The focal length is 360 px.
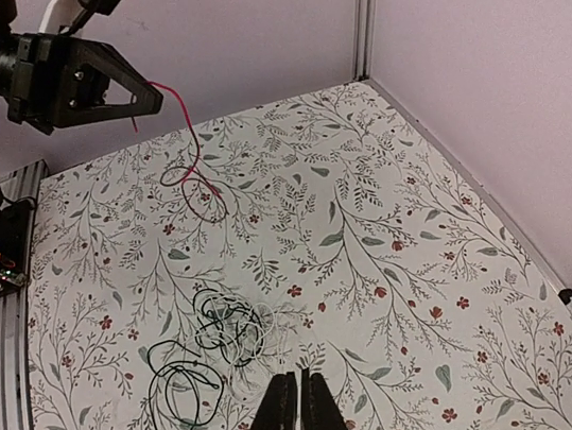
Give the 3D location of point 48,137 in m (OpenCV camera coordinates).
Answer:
(-0.489, -0.155, 0.622)

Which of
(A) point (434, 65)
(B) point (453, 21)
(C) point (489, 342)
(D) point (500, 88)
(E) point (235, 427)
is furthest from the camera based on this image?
(A) point (434, 65)

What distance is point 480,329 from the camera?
381 millimetres

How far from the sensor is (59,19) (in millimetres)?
208

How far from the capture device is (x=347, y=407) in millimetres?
344

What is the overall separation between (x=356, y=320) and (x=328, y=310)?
3.5 cm

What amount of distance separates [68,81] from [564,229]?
58.5 cm

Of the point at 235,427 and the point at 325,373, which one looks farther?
the point at 325,373

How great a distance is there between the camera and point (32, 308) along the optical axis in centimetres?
42.9

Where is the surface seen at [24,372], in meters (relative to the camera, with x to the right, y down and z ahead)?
(-0.349, 0.213, 0.367)

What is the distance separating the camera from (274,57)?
0.687 meters

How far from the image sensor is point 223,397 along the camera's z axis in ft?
1.174

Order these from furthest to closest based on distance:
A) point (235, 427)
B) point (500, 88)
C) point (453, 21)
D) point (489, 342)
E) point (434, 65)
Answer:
point (434, 65)
point (453, 21)
point (500, 88)
point (489, 342)
point (235, 427)

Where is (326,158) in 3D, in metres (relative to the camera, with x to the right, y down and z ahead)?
(0.066, -0.091, 0.582)

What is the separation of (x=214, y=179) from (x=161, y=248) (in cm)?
14.4

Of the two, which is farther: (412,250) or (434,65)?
(434,65)

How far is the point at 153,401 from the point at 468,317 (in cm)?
38.3

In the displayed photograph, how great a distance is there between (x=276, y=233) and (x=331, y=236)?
2.95 inches

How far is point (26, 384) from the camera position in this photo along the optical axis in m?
0.356

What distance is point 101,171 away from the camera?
1.969ft

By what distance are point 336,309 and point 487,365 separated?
196 mm

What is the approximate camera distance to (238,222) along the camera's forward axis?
50.9cm

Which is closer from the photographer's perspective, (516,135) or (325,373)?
(325,373)
